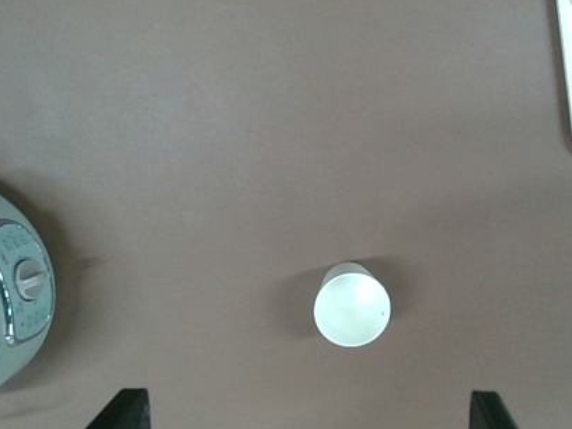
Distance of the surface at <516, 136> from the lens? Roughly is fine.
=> approx. 58 cm
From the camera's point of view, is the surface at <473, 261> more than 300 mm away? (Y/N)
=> Y
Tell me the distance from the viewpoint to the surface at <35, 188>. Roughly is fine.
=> approx. 62 cm
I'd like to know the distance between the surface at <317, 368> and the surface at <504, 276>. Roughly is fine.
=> approx. 24 cm
